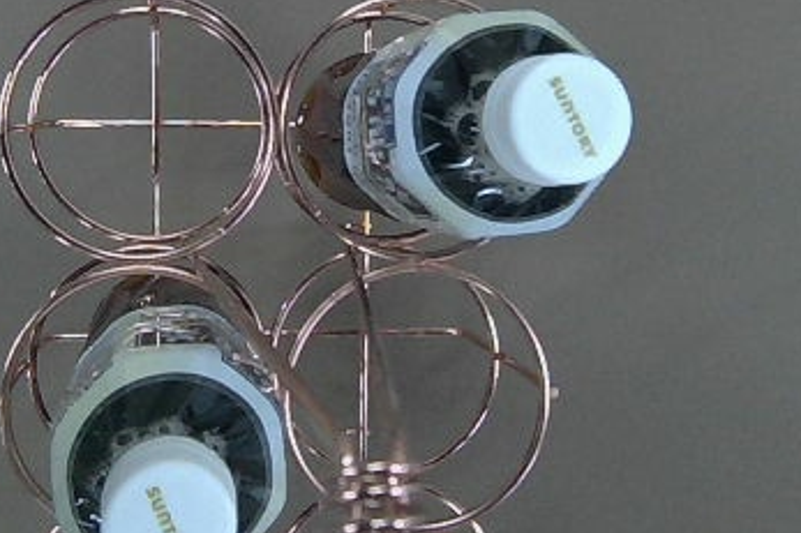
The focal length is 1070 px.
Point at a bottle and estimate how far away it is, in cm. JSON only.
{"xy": [181, 506], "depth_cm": 25.2}
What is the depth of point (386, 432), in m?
0.506
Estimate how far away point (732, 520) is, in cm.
50.2
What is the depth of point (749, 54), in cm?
49.9
